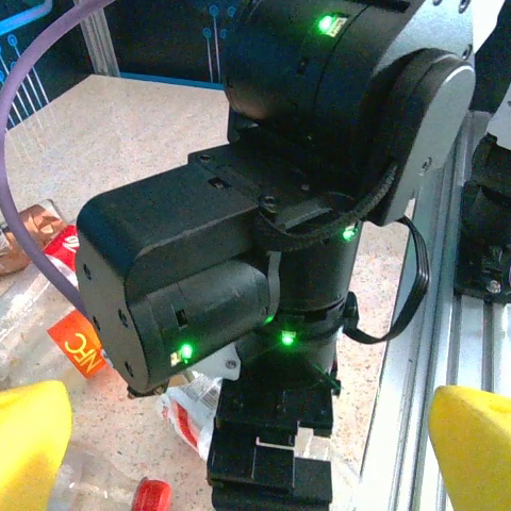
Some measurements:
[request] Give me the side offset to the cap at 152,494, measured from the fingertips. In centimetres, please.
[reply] 6.4 to the left
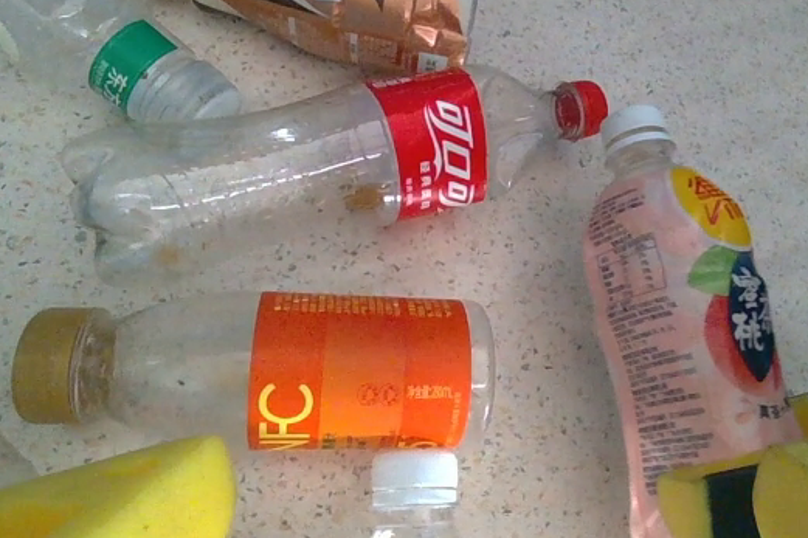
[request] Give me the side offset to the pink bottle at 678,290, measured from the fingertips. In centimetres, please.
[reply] 7.0 to the right
